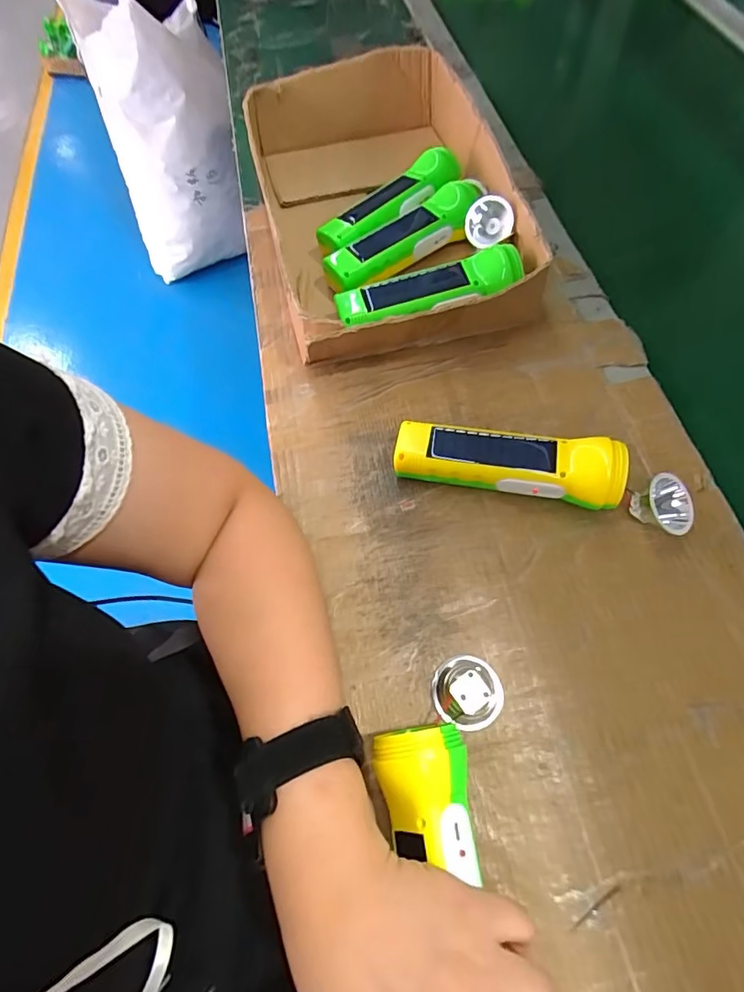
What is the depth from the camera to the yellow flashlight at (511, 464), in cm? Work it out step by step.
Edge pixels: (393, 455), (629, 476)
Physical span parallel to the image plane ≈ 17.9 cm
Span in pixels = sqrt((629 - 393)^2 + (476 - 455)^2) = 237 px
Focal length ≈ 490 px
Distance from the camera = focal length * physical span / span in pixels = 490 * 17.9 / 237 = 37.0 cm
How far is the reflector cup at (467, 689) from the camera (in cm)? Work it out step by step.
Edge pixels: (467, 655), (467, 732)
Physical span parallel to the image plane ≈ 4.8 cm
Span in pixels = 732 - 655 = 77 px
Distance from the camera = focal length * physical span / span in pixels = 490 * 4.8 / 77 = 30.5 cm
